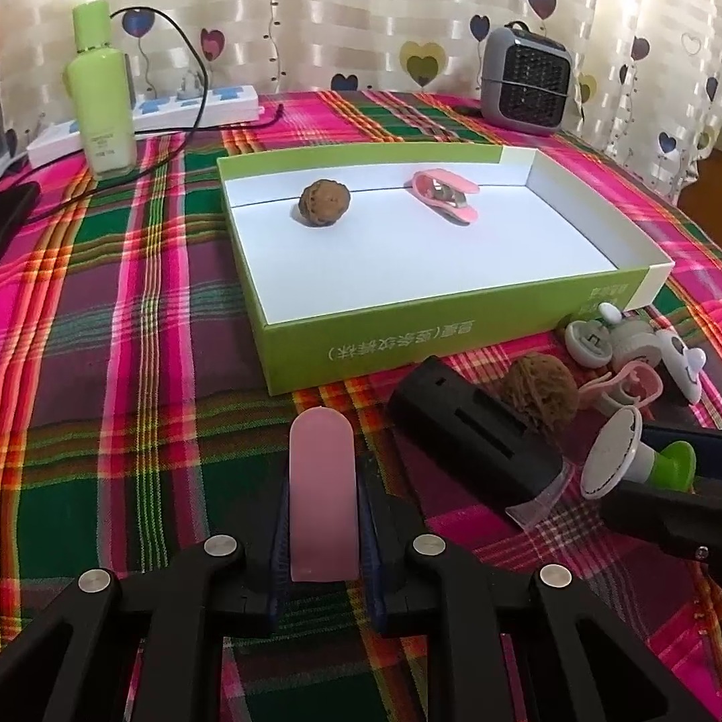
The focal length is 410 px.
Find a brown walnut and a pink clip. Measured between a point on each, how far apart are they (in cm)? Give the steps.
Brown walnut: pixel (323, 204), depth: about 21.1 cm
Pink clip: pixel (444, 196), depth: about 23.8 cm
Offset in the image plane: about 7.9 cm
Depth offset = 23.8 - 21.1 = 2.7 cm
Distance = sqrt(offset in the image plane^2 + depth offset^2) = sqrt(7.9^2 + 2.7^2) = 8.3 cm
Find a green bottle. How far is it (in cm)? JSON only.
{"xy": [100, 92], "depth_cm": 23.0}
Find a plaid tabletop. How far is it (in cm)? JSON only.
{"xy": [66, 374], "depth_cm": 15.6}
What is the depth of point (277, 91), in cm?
47.6
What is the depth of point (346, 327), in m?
0.136
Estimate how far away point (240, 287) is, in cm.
19.2
